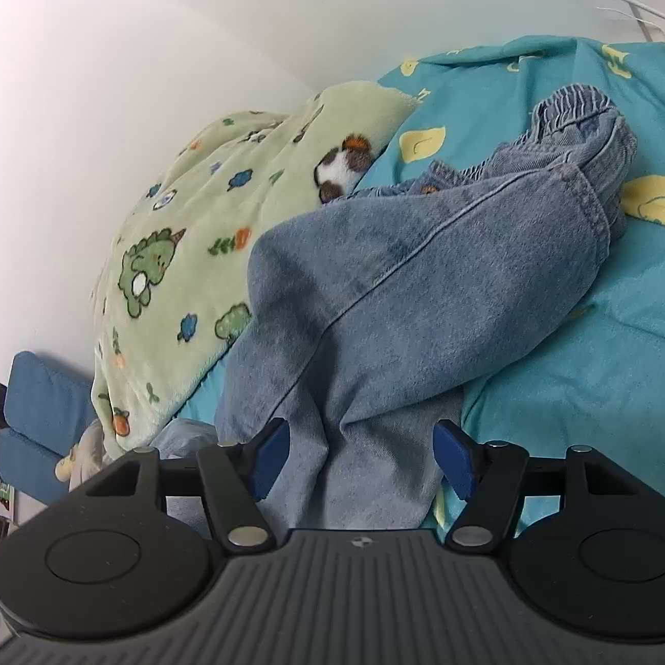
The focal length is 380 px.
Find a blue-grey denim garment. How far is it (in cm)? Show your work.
Pixel: (392, 296)
Opposite edges: (302, 214), (509, 363)
Apparent span = √((509 - 302)² + (363 - 214)²) = 255 px
Physical span ≈ 13.9 cm
Distance = focal length · physical span / apparent span = 380 · 13.9 / 255 = 20.7 cm
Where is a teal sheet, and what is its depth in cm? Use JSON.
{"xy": [659, 377], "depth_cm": 14.4}
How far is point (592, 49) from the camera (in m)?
0.228
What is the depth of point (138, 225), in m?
0.695
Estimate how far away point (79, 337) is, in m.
1.035
